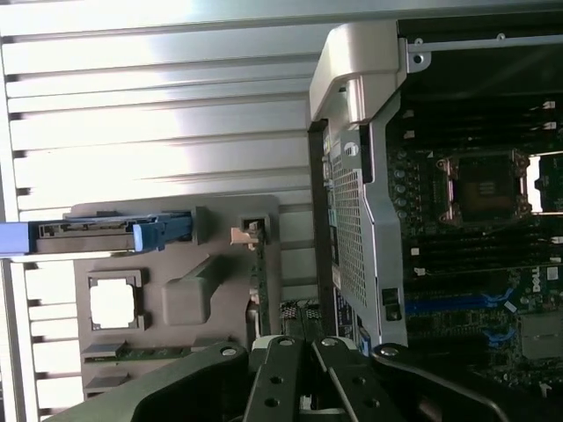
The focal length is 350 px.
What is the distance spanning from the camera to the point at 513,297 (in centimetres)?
36.1

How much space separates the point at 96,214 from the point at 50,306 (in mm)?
126

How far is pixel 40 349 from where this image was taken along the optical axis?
1.223 feet

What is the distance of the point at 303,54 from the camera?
1.204 ft

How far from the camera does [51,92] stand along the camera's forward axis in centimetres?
36.7

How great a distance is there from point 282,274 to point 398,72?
0.237 metres

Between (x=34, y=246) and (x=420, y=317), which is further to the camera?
(x=420, y=317)

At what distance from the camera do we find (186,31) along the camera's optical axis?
36.6 cm

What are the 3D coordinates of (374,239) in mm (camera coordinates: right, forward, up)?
(56, 205, -14)

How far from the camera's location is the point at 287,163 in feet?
1.221

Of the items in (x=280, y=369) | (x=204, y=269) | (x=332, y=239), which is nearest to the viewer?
(x=280, y=369)

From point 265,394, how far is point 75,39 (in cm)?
42.6

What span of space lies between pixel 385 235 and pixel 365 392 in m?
0.135

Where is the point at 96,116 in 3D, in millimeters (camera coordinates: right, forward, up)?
(-197, 368, 106)

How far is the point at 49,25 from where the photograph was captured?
1.196 feet

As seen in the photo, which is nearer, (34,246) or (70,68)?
(34,246)

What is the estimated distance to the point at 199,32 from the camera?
1.200ft

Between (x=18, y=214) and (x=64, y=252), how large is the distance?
21.4 cm

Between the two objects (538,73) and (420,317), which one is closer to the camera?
(538,73)

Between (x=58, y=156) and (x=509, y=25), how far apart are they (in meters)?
0.413

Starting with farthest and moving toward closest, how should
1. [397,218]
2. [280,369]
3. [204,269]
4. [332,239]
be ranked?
[332,239], [204,269], [397,218], [280,369]

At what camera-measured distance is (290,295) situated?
14.83 inches

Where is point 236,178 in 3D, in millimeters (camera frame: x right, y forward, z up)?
(-48, 372, 40)
